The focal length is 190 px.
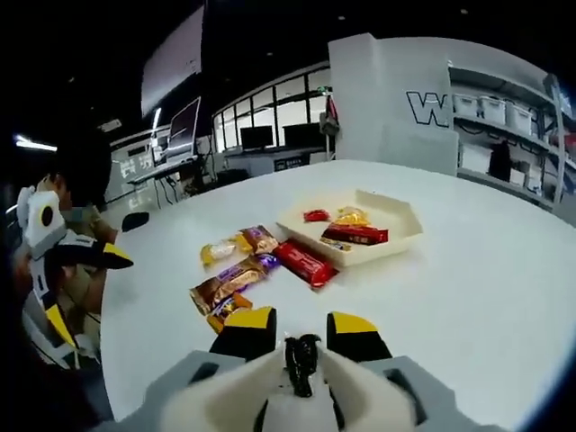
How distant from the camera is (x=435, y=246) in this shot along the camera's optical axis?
223mm

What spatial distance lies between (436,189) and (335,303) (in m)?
0.546

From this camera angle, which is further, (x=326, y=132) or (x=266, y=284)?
(x=326, y=132)

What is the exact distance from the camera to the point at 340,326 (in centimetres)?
8.6

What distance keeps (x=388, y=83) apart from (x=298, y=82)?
6.449ft

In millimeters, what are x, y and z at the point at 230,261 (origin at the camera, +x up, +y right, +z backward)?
(-48, -88, -235)

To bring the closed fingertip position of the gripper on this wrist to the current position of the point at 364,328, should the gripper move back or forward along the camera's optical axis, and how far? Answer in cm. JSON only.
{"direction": "back", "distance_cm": 4.7}

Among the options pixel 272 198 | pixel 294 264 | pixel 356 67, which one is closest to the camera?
pixel 294 264

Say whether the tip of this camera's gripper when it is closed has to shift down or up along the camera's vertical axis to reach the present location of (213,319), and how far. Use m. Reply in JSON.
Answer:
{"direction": "down", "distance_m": 0.031}

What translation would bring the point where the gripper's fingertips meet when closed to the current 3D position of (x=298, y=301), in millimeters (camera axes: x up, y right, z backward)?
(-18, -11, -43)

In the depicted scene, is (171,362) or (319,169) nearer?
(171,362)

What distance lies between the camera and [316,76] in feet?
8.879

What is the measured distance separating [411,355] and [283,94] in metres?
4.302

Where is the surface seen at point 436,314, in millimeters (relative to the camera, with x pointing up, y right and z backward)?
(-84, 130, -127)

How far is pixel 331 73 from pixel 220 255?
2920 millimetres

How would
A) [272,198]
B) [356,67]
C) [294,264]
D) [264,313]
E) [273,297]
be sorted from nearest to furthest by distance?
[264,313]
[273,297]
[294,264]
[272,198]
[356,67]

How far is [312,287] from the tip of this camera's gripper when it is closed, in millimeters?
59

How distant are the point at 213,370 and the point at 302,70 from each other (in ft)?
12.865

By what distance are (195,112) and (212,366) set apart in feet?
2.566

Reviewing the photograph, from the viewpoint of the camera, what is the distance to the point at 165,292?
7.03 inches

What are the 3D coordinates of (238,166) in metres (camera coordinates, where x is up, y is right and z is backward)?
(0.830, -0.863, -2.552)

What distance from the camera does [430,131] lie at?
172.0 cm

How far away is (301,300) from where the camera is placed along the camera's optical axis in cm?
17.2

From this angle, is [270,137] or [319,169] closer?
[319,169]

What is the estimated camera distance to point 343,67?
74.86 inches

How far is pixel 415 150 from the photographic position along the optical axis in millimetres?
1948

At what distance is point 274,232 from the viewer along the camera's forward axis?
298mm
